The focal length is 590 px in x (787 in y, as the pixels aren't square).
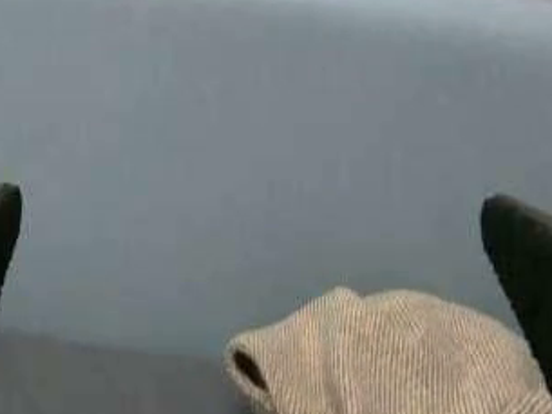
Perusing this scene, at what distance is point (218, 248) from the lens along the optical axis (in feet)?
2.44

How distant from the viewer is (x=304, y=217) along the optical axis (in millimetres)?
748

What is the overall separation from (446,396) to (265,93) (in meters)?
0.33

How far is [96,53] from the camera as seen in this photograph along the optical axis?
671 mm

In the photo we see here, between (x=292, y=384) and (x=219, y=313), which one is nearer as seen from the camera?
(x=292, y=384)

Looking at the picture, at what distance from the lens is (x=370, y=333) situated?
1.842 ft

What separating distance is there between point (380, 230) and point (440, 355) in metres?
0.23

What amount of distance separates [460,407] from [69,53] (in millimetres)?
500

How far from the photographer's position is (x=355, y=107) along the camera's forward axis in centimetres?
72.2

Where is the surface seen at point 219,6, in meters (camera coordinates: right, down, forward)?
(-0.067, -0.175, 0.680)

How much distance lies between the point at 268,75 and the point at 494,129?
0.918 feet

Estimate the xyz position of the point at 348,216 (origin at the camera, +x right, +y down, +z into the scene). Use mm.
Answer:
(88, 9, 754)

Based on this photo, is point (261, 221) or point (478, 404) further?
point (261, 221)

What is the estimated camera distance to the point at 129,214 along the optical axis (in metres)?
0.72

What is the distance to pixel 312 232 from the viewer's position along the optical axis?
2.474 feet

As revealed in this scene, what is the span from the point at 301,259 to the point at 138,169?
225 millimetres

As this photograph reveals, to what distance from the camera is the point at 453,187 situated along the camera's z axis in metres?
0.76

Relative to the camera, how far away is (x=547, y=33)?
73.3 cm

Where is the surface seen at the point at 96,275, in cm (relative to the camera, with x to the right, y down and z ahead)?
(-23.3, 6.7, 73.6)

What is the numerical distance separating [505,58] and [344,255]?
0.846 feet

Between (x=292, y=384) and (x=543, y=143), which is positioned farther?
(x=543, y=143)
